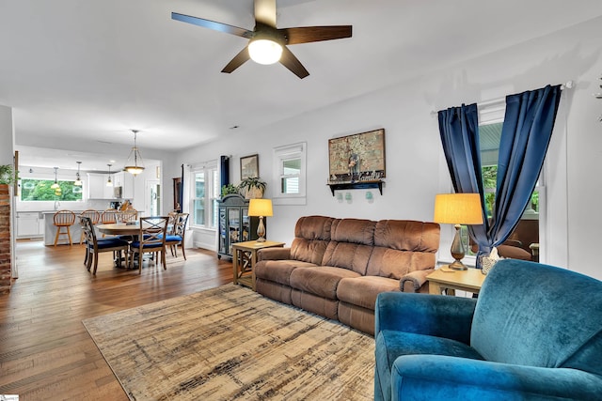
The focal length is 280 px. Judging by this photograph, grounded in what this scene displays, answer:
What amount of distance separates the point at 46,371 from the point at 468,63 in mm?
4442

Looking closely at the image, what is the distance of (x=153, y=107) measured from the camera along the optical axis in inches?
165

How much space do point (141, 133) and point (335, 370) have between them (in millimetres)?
5711

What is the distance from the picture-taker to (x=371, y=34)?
2406 mm

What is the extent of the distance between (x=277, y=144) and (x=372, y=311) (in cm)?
336

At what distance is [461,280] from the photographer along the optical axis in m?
2.14

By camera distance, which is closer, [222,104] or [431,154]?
[431,154]

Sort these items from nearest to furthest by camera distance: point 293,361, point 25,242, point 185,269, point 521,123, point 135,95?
point 293,361
point 521,123
point 135,95
point 185,269
point 25,242

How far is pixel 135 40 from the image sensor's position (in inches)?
97.1

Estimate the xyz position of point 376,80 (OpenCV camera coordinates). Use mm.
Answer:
(890, -1415, 3328)

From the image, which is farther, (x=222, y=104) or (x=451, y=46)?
(x=222, y=104)

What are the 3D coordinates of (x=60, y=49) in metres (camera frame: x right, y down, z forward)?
(-2.19, -1.38, 2.59)

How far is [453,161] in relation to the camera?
9.34 feet

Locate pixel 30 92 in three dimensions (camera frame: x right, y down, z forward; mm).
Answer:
(-3424, -1370, 3586)

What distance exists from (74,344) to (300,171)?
3391 millimetres

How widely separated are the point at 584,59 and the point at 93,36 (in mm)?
4038

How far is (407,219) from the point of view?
11.0 feet

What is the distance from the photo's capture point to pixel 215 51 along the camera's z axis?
106 inches

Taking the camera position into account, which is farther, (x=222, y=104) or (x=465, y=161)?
(x=222, y=104)

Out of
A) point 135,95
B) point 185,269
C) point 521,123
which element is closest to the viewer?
point 521,123

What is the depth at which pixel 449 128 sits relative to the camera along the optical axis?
9.56ft

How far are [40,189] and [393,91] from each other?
12317mm

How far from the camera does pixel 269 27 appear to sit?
1.96m
